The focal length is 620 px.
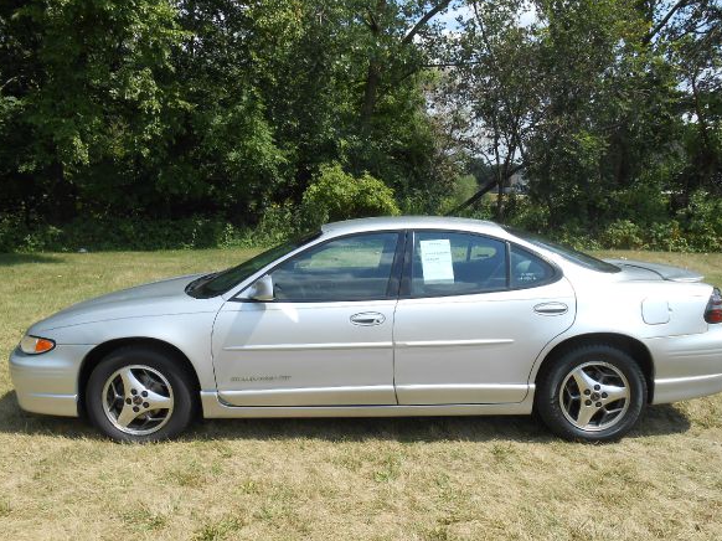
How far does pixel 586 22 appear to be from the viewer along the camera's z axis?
1528 centimetres

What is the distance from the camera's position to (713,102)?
15560 millimetres

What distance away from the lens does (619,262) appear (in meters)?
5.09

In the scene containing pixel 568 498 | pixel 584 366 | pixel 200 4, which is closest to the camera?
pixel 568 498

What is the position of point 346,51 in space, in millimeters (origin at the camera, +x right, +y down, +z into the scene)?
(-386, -5946, 16891)

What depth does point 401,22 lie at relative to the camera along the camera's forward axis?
18.0 metres

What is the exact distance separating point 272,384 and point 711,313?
2902 mm

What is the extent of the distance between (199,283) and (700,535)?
137 inches

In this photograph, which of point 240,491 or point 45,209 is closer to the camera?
point 240,491

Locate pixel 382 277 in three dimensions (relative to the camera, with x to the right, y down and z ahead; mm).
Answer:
(144, 45, 4132)

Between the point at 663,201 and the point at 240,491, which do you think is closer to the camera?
the point at 240,491

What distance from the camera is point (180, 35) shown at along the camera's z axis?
42.5ft

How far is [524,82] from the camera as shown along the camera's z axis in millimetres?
15801

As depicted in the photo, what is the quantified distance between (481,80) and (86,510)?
15.3 m

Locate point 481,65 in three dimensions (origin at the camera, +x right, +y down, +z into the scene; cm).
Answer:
(321, -545, 1646)

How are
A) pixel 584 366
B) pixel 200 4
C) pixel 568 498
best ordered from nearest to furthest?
pixel 568 498 → pixel 584 366 → pixel 200 4

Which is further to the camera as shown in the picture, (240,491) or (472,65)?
(472,65)

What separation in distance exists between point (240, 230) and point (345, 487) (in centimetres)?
1373

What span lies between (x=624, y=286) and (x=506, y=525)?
181 cm

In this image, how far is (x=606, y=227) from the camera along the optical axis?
15.7 m

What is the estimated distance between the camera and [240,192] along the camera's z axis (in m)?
16.5

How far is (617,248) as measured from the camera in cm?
1519

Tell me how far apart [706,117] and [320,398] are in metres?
15.7
